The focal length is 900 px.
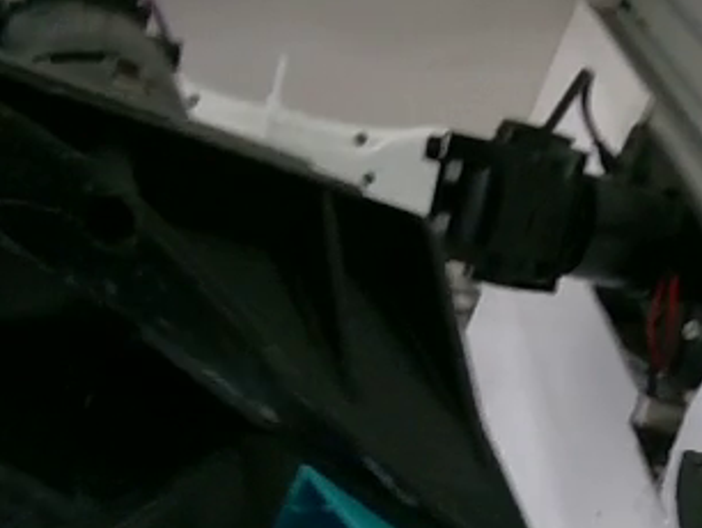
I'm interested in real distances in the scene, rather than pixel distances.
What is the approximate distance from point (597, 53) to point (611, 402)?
0.278 metres

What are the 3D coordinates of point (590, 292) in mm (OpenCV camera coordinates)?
(172, 20, 630)

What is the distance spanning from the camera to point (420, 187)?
1.569 ft

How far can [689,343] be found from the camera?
0.477m

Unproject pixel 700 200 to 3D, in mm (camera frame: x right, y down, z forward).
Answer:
(199, -37, 495)

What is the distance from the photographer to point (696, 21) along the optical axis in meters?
0.567

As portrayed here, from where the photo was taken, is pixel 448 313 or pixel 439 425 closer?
pixel 439 425

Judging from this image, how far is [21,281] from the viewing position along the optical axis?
17.3 centimetres

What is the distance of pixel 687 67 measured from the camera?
57.1 centimetres

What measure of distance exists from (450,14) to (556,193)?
330 mm

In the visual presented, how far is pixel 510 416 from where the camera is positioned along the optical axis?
2.405ft

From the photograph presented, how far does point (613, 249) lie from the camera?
19.48 inches

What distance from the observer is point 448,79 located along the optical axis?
30.56 inches

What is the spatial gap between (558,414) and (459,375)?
0.509 meters

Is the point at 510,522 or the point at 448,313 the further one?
the point at 448,313

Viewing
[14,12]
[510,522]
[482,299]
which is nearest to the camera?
[510,522]

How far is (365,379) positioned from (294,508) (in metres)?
0.023

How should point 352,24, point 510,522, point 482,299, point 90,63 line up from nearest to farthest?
1. point 510,522
2. point 90,63
3. point 352,24
4. point 482,299

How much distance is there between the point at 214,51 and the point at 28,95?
0.631 metres

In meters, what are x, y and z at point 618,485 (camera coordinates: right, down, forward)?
(0.165, 0.137, 0.532)

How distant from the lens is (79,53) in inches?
9.05

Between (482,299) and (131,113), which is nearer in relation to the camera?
(131,113)
